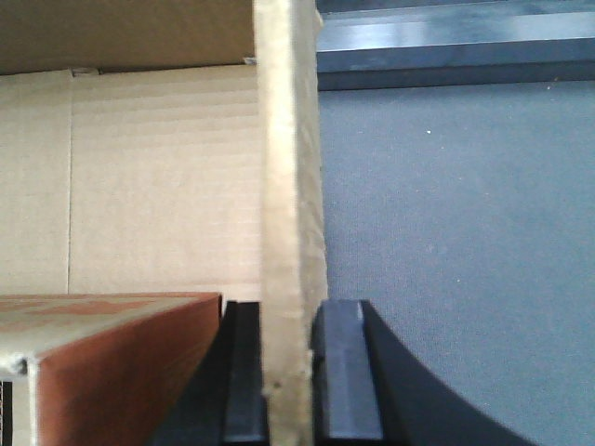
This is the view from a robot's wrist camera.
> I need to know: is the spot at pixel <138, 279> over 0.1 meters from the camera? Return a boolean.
True
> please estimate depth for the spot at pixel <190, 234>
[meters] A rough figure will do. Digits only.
0.27
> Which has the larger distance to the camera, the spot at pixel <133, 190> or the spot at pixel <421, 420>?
spot at pixel <133, 190>
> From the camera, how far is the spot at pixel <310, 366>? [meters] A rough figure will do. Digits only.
0.08
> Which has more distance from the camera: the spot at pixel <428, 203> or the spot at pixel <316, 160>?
spot at pixel <428, 203>
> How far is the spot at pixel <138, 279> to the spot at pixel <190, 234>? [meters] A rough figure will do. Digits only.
0.04
